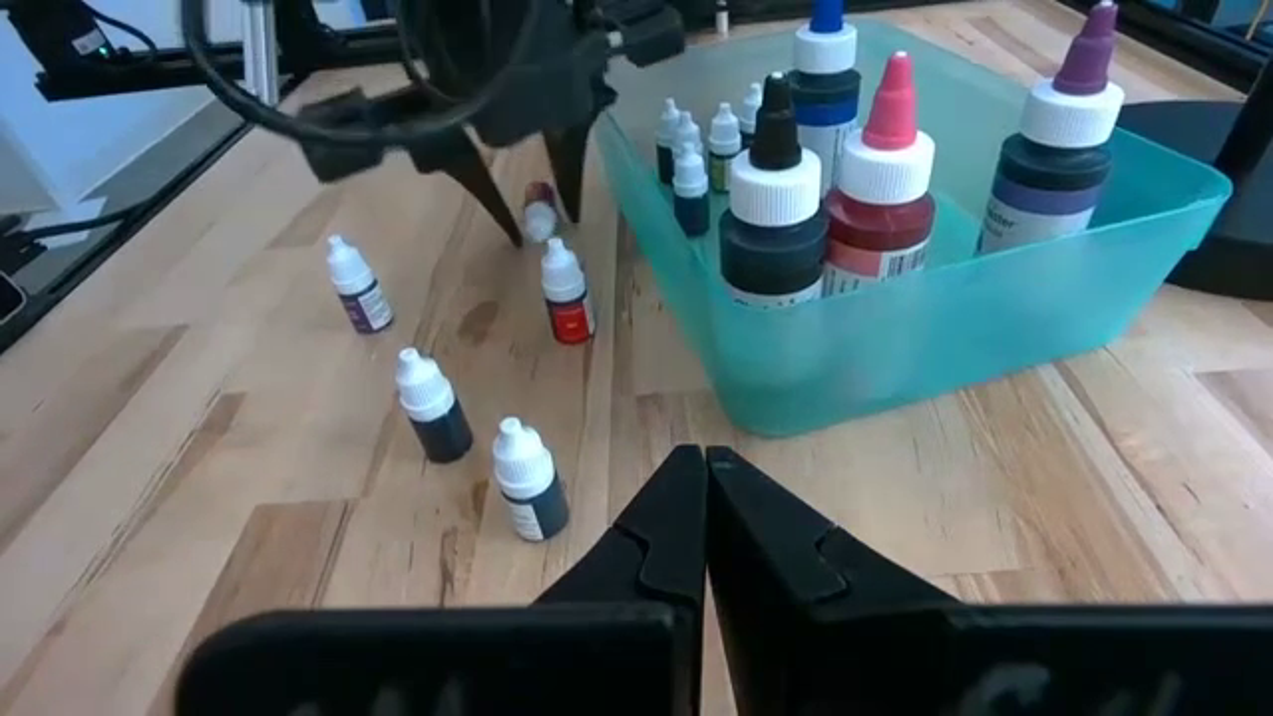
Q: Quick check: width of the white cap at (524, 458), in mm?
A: 18
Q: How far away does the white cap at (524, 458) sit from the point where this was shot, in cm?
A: 19.6
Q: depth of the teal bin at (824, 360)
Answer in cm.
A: 20.8
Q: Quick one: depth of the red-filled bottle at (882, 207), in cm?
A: 19.5
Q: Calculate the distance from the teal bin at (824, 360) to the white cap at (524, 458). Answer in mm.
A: 99
